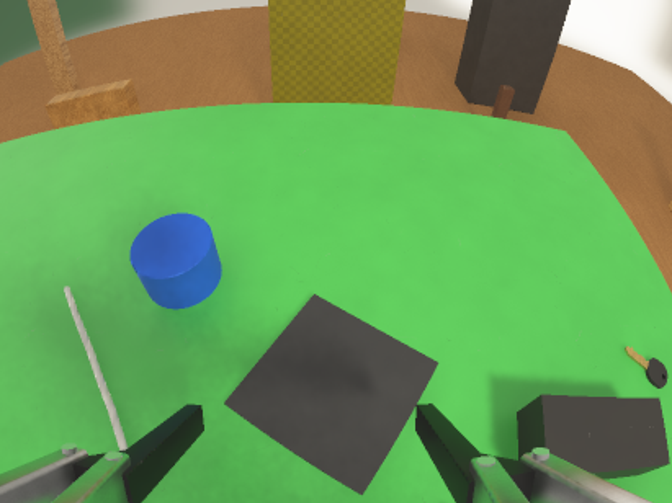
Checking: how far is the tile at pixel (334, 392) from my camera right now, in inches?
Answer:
6.5 inches
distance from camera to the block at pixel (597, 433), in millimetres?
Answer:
129 millimetres
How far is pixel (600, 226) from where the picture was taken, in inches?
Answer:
10.3 inches
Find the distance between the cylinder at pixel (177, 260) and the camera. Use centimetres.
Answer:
17.9 centimetres
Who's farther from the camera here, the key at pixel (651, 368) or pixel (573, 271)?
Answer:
pixel (573, 271)
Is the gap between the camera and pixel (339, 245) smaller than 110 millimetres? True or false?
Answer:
false
